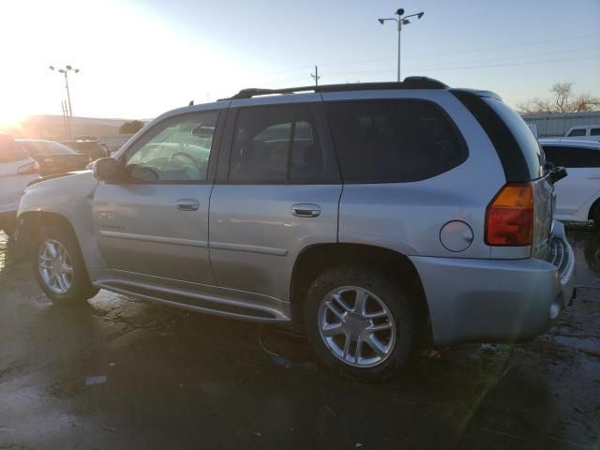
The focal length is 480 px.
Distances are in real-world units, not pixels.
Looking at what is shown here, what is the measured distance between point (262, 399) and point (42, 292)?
11.3 ft

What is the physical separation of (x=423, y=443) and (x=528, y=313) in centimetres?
90

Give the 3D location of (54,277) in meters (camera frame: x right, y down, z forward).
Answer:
(-2.42, 0.52, 4.75)

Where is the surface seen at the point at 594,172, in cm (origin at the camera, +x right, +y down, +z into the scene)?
(462, -81, 754)

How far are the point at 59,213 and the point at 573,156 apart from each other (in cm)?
744

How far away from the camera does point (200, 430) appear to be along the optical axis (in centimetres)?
271

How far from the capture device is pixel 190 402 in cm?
299

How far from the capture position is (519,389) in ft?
9.92

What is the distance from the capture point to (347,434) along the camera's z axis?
2.64 m

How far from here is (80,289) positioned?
4547 mm

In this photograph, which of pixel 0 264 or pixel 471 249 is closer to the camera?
pixel 471 249

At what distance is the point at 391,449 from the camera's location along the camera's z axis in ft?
8.19

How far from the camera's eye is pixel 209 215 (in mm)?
3463

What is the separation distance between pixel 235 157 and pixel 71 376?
1.92 m

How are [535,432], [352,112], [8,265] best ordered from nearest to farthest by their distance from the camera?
[535,432] < [352,112] < [8,265]

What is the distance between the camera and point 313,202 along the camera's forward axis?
3.05 meters

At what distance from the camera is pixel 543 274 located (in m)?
2.59

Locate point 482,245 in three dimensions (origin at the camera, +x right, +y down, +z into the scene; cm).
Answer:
(100, 11, 263)

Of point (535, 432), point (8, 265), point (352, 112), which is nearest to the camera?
point (535, 432)

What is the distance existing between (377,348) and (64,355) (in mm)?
2409

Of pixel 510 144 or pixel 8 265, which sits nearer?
pixel 510 144

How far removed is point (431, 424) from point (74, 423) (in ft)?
6.76

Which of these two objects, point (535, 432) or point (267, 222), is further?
point (267, 222)
